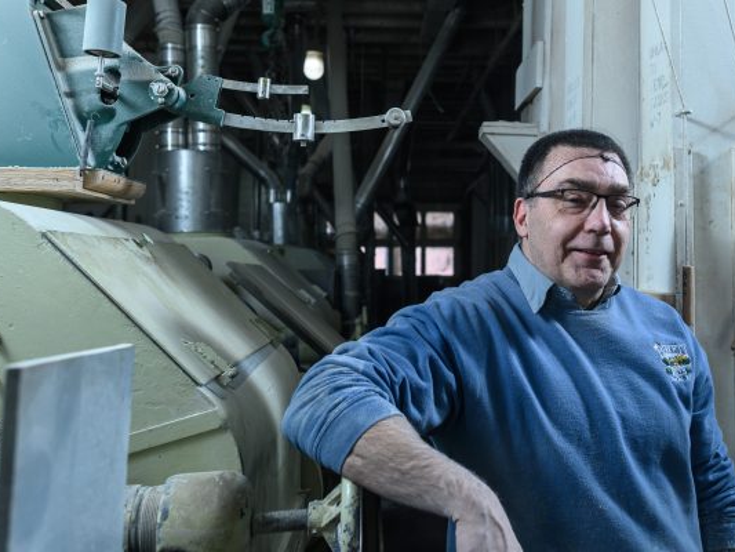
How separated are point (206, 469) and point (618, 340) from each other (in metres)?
0.87

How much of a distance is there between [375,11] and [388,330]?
4858mm

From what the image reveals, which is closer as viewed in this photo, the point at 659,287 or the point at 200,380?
the point at 200,380

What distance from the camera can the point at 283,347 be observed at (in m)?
3.02

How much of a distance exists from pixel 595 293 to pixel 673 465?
0.35m

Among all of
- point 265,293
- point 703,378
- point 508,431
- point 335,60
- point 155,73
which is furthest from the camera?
point 335,60

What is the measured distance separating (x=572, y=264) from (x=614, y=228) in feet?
0.35

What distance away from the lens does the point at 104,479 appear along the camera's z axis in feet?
2.66

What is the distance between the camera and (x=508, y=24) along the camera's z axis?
5.53 metres

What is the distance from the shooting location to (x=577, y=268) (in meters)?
1.41

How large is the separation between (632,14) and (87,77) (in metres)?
1.86

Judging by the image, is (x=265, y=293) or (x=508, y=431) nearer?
(x=508, y=431)

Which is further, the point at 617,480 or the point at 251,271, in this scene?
the point at 251,271

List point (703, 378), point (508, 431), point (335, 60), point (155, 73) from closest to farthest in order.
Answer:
point (508, 431) < point (703, 378) < point (155, 73) < point (335, 60)

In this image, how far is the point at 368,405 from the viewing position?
1077 mm

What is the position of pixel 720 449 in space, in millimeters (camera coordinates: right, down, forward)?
(724, 355, 1551)

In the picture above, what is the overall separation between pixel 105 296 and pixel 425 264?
10.6 meters

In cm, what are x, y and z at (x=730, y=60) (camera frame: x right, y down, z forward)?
(112, -67, 233)

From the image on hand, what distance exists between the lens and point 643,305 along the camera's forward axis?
1.59 m

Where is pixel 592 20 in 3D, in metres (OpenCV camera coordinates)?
(0.79, -0.90, 2.65)

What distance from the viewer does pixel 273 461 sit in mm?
2084

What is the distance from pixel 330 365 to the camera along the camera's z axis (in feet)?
3.87

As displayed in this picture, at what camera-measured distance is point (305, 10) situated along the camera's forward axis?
5627mm
